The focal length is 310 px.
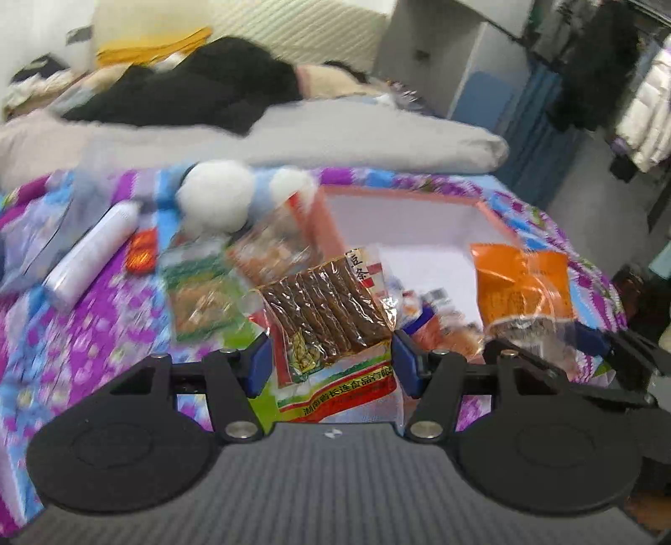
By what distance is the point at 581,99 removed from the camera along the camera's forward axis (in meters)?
0.982

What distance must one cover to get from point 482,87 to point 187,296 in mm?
1984

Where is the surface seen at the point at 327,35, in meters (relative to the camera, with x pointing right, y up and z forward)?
(-0.049, 1.399, 1.561)

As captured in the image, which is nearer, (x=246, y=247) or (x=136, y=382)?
(x=136, y=382)

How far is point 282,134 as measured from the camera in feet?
2.379

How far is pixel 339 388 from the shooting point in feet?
0.466

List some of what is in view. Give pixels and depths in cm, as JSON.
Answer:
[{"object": "green packet", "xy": [201, 289], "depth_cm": 40.4}, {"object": "pink box", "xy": [497, 229], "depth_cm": 52.8}, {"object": "reddish packet", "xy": [269, 252], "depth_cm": 43.4}, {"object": "white bottle", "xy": [90, 254], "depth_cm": 34.7}, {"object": "flowered bedspread", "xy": [105, 331], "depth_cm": 30.6}, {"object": "white plush toy", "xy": [216, 201], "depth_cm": 44.4}]

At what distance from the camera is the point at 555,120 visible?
47.84 inches

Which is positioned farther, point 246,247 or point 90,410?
point 246,247

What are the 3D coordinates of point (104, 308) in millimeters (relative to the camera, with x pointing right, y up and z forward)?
(-313, -60, 338)

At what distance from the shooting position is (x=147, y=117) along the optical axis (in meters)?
0.588

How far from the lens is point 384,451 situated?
5.4 cm

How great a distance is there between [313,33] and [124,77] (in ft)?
4.321

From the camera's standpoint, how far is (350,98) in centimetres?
112.0

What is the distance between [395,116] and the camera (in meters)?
1.000

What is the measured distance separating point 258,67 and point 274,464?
974mm

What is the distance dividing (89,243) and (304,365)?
40.5 cm

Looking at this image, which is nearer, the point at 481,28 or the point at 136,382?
the point at 136,382
